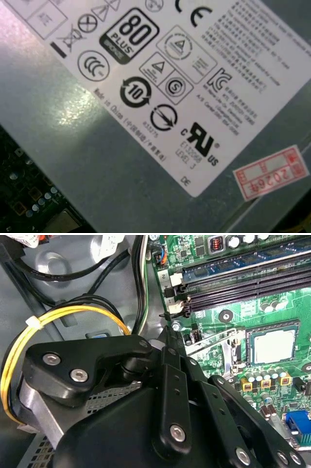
**What's the range from the camera to point x=49, y=191 in inches? No need to be exact.**
7

**How far apart are point x=49, y=191 and the grey power supply near x=97, y=160 in real space, point to point in inches? No need to be exact.**
7

**Is the grey power supply near x=97, y=160 less than 3 inches out from the lens?**
yep

